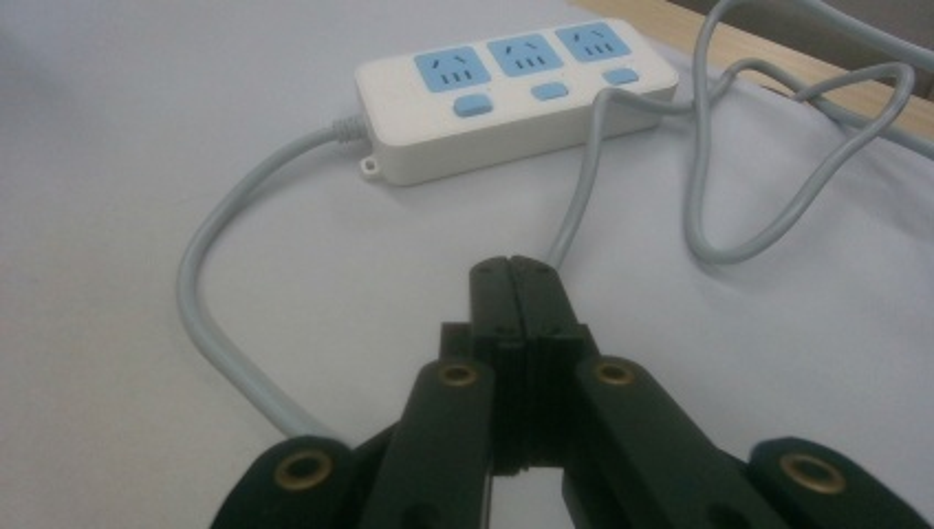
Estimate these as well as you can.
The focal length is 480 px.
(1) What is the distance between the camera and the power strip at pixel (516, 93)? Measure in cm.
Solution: 24
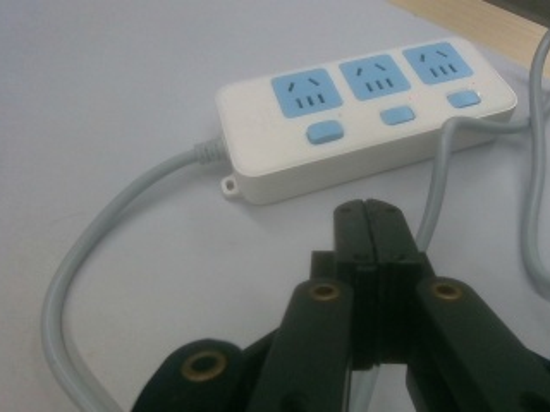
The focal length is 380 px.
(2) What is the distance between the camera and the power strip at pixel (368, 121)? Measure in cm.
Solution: 20
